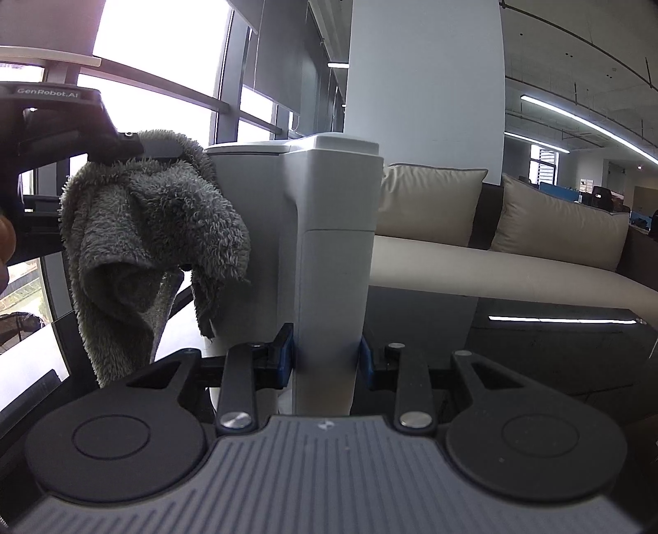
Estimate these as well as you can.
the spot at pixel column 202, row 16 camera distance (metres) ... 1.57
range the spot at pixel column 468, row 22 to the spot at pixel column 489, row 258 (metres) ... 1.52
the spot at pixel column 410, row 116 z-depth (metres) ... 1.58
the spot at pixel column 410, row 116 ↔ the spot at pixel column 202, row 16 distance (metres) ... 1.73
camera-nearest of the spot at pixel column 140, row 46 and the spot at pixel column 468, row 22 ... spot at pixel column 140, row 46
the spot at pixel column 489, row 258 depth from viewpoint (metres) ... 1.15
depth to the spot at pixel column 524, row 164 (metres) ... 5.24
